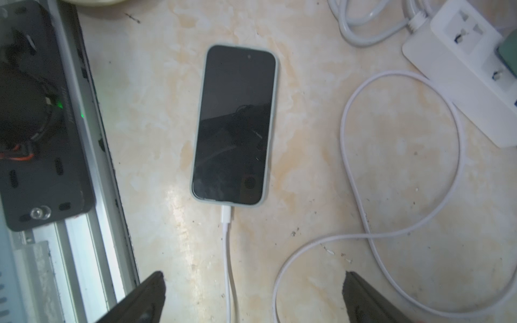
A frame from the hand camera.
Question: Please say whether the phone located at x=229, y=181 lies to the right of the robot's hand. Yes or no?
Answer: No

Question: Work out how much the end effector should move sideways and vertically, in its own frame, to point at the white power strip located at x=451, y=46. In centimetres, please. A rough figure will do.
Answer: 18 centimetres right, then 11 centimetres up

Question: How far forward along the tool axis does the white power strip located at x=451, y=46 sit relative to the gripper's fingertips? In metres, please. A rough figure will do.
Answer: 0.14 metres

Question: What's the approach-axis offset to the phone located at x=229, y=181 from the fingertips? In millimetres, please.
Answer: 94 millimetres

